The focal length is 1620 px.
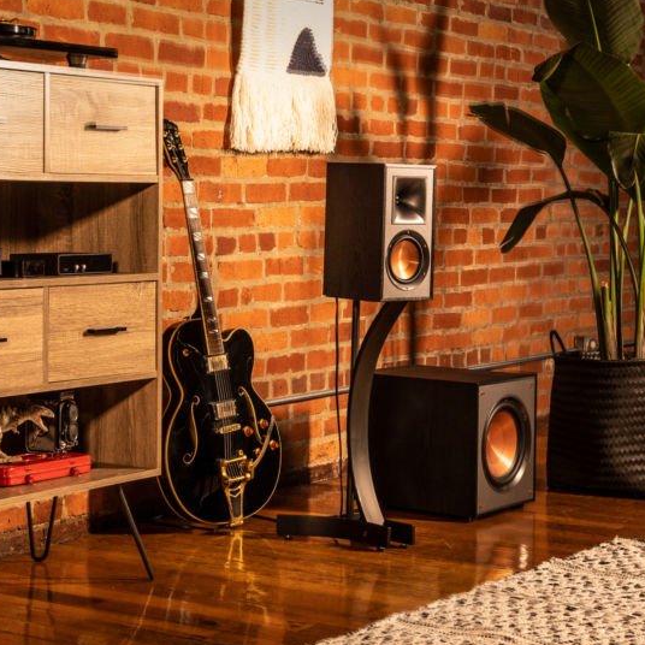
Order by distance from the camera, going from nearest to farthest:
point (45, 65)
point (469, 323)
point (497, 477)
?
point (45, 65), point (497, 477), point (469, 323)

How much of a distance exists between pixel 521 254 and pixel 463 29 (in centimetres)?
98

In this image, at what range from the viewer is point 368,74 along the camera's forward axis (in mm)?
5454

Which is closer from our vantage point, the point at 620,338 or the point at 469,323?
the point at 620,338

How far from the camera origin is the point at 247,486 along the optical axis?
456cm

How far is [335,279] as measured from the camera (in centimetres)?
439

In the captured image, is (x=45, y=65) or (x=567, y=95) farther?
(x=567, y=95)

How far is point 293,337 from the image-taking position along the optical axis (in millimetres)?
5116

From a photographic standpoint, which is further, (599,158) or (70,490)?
(599,158)

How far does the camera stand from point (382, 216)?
424 cm

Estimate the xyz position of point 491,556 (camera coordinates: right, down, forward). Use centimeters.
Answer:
(43, 59, 415)

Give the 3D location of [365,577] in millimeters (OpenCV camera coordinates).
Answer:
(100, 603, 3883)

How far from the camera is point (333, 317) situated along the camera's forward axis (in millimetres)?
5299

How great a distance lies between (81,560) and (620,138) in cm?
216

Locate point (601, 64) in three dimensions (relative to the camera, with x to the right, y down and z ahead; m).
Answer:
(0.85, -0.79, 4.93)

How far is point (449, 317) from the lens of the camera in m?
5.94

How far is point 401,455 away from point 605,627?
137cm

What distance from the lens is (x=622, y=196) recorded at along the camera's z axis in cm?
714

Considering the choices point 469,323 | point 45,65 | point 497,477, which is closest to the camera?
point 45,65

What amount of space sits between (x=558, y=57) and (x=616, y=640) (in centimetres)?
219

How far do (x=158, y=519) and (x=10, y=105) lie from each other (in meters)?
1.56

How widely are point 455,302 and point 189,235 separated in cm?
180

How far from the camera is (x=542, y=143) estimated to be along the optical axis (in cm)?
542
